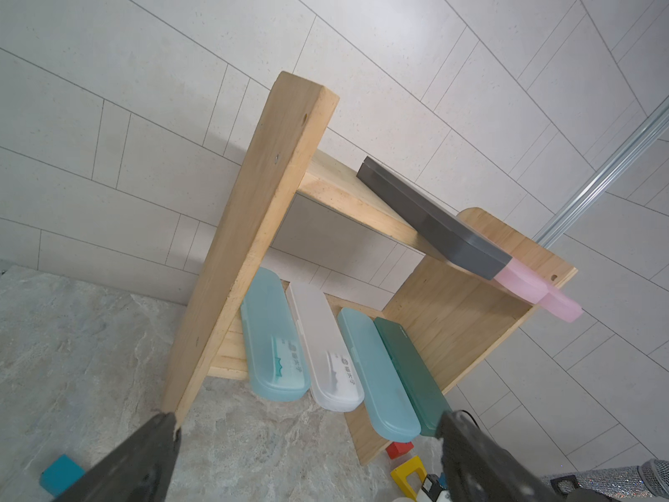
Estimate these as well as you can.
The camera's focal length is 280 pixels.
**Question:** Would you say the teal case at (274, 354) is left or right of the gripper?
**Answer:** left

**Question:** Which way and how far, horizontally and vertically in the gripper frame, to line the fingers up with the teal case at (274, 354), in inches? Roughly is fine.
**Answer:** 2 inches to the left / 6 inches down

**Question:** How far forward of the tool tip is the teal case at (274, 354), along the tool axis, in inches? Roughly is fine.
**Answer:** about 7 inches

